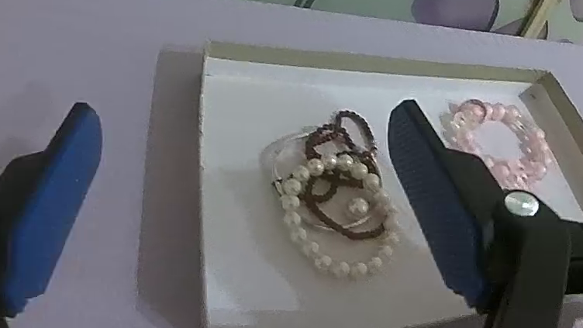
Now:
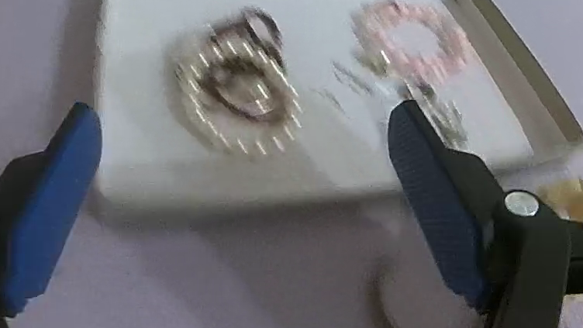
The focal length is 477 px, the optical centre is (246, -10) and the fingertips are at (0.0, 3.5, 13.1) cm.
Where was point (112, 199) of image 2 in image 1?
out of view
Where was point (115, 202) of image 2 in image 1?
out of view
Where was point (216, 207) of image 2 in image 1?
out of view
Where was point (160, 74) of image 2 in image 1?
[259, 187]
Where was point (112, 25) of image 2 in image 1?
[207, 131]
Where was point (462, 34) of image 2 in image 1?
[541, 135]
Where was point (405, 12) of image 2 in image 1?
[489, 111]
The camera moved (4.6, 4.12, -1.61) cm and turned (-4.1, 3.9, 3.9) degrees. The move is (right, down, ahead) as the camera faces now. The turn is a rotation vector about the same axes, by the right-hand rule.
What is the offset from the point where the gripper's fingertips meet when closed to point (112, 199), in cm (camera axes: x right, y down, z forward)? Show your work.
In image 1: out of view, so can't triangulate
Estimated depth ≈ 17.8 cm
Right of the camera ≈ -5.5 cm
Down from the camera ≈ 8.6 cm
Offset = (right, down, depth) − fingertips = (-5.5, 8.6, 17.8) − (0.0, 3.5, 13.1) = (-5.5, 5.1, 4.7) cm
Between the fingers? no
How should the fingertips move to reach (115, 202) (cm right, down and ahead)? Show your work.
In image 1: out of view, so can't triangulate
Estimated depth ≈ 17.9 cm
Right of the camera ≈ -5.5 cm
Down from the camera ≈ 8.8 cm
Offset = (right, down, depth) − fingertips = (-5.5, 8.8, 17.9) − (0.0, 3.5, 13.1) = (-5.5, 5.3, 4.8) cm
Between the fingers? no
